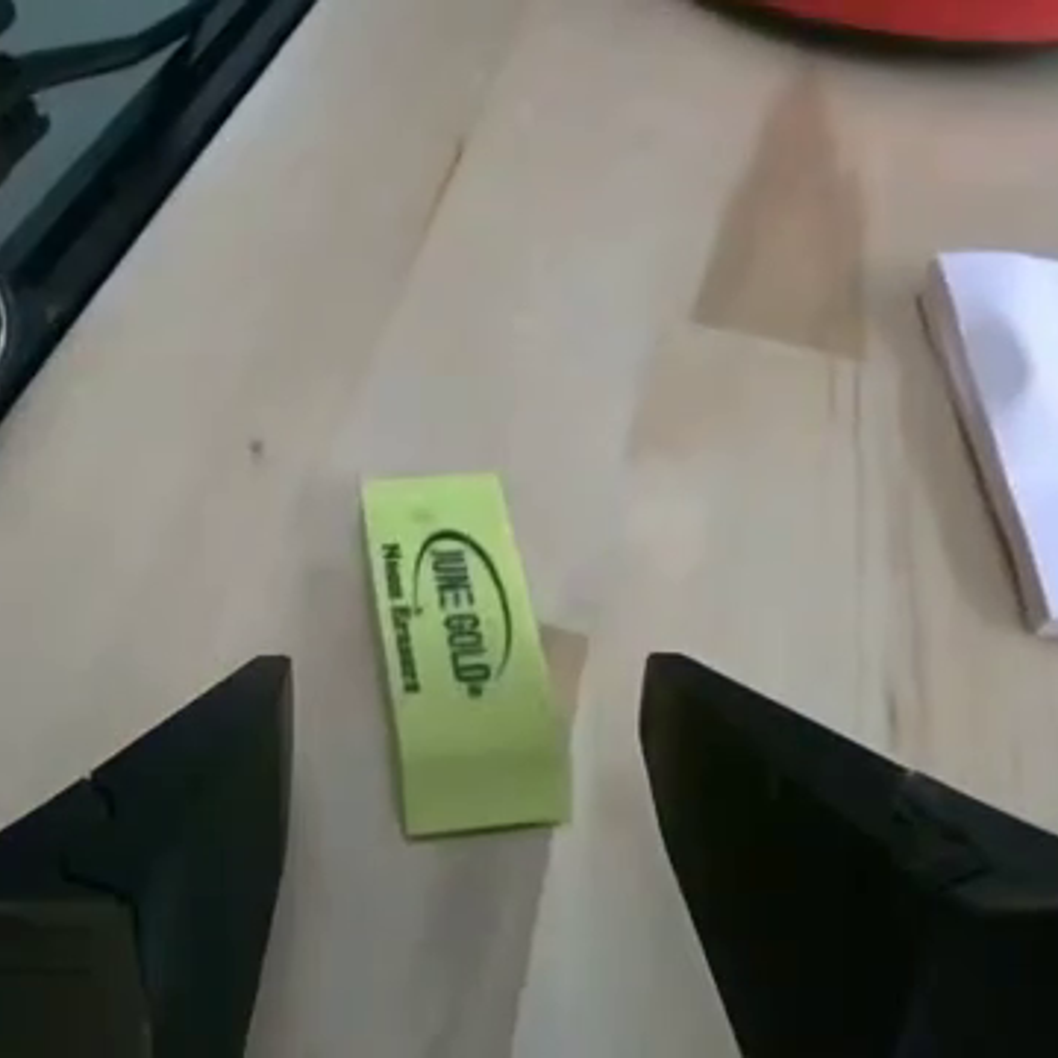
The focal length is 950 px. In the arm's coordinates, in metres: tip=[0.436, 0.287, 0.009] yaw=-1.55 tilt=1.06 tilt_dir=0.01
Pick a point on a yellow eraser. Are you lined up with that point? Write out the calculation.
Yellow eraser: at (459, 653)
Going straight down, the gripper lands at: (477, 724)
Error right in the picture: about -0.002 m
Error up in the picture: about 0.010 m
Picture right, in the arm's axes = (cos(yaw), sin(yaw)) = (cos(-1.55), sin(-1.55)) = (0.021, -1.000)
Picture up, in the arm's axes = (-sin(yaw), cos(yaw)) = (1.000, 0.021)
Move = error right * picture right + error up * picture up = -0.002 * (0.021, -1.000) + 0.010 * (1.000, 0.021) = (0.010, 0.002) m
Goal = tip + move = (0.436, 0.287) + (0.010, 0.002) = (0.446, 0.289) m
Length of the move = sqrt(0.010^2 + 0.002^2) = 0.010 m
Lined up (within 0.02 m)? 0.010 < 0.02, so yes
